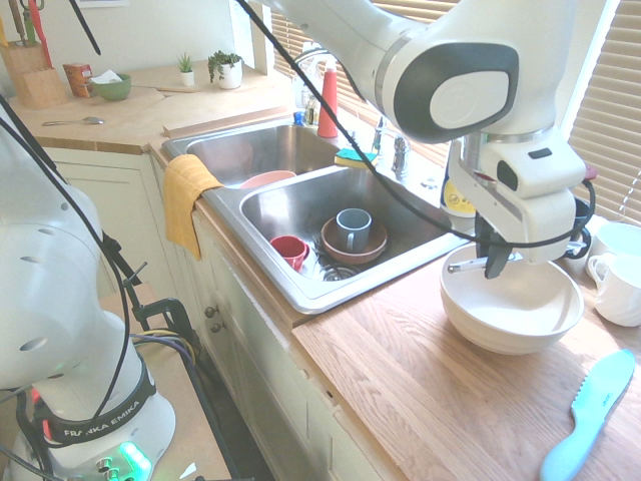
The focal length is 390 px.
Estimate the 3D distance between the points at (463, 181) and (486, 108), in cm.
18.5
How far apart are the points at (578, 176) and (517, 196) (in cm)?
5.3
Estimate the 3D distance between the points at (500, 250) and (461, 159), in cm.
12.4
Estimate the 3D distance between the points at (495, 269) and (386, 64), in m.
0.31
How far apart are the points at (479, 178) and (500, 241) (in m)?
0.08
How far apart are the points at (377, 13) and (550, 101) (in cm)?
18.9
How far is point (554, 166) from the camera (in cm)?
36.1
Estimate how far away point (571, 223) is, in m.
0.38
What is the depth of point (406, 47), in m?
0.34
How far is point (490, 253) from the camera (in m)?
0.50
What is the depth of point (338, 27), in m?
0.39
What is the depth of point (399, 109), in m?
0.34
